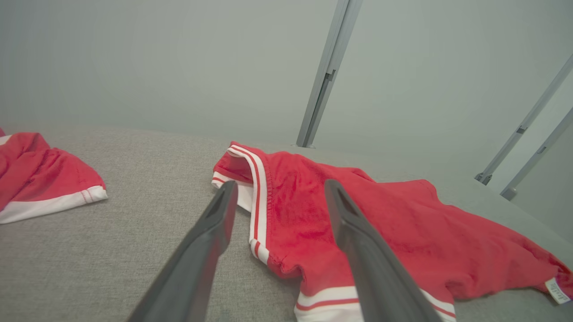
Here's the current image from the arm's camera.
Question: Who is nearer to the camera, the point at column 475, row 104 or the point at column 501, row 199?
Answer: the point at column 501, row 199

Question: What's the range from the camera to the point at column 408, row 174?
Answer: 0.455 metres

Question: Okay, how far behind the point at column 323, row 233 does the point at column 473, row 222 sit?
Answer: 0.065 metres

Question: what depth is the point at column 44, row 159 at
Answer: 0.210 metres

